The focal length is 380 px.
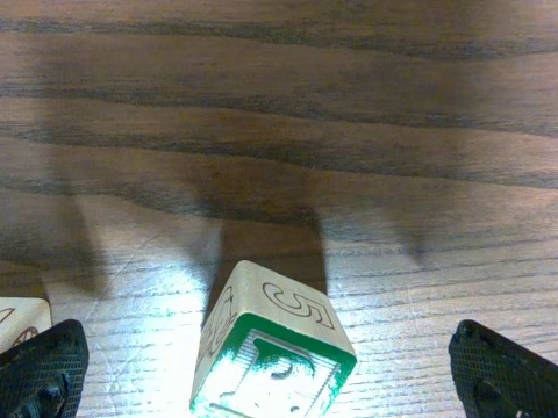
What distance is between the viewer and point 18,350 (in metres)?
0.075

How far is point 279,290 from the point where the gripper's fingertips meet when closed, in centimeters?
1.4

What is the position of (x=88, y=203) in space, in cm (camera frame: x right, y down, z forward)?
(-5.2, -0.1, 10.1)

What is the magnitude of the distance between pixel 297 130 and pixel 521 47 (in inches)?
2.55

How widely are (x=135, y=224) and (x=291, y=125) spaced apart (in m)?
0.051

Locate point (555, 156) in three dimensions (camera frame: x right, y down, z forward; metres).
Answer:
(0.080, -0.015, 0.112)

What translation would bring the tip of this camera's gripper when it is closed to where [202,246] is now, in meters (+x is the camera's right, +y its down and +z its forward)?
(-0.017, -0.023, 0.012)

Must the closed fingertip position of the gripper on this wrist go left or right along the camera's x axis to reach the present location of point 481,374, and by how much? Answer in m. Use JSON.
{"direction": "right", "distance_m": 0.048}

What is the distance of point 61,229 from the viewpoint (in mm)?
101

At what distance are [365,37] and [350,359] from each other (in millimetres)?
80

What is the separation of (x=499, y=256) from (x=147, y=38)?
0.119 meters

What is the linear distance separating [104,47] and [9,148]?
0.036 metres

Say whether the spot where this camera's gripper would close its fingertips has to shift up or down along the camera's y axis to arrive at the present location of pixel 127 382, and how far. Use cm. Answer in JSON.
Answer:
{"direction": "down", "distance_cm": 2.0}

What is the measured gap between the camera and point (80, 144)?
0.097m

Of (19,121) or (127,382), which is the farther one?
(127,382)

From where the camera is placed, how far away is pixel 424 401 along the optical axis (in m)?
0.129

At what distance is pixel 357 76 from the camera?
10.0 centimetres

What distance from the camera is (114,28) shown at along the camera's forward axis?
91 mm

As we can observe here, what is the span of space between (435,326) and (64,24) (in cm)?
13.6

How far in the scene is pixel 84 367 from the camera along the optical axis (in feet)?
0.313

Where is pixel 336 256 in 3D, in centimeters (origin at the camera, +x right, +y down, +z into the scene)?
(1.7, 1.4, 11.2)

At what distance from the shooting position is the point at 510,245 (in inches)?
4.64

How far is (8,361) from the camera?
7.0cm

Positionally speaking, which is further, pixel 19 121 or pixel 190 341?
pixel 190 341

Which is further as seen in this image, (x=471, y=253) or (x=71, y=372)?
(x=471, y=253)
